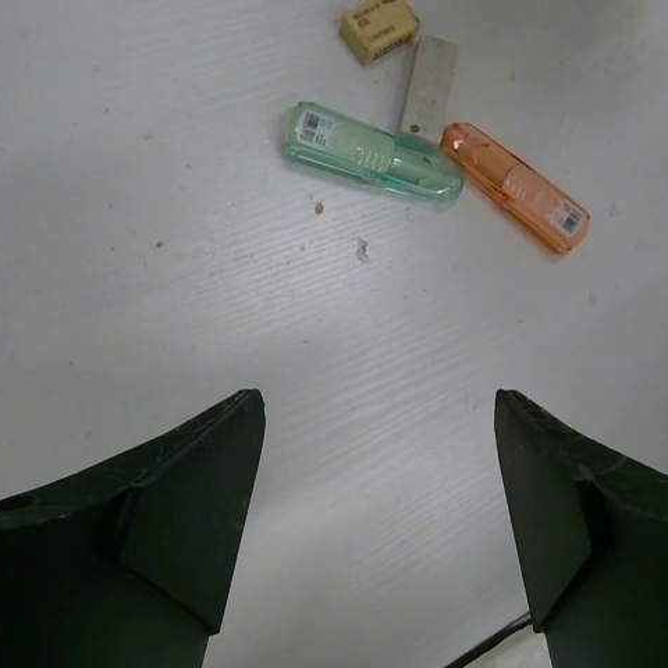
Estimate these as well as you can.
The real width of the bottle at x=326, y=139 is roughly 25 mm.
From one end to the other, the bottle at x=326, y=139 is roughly 84 mm.
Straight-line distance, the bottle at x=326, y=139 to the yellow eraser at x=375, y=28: 64 mm.
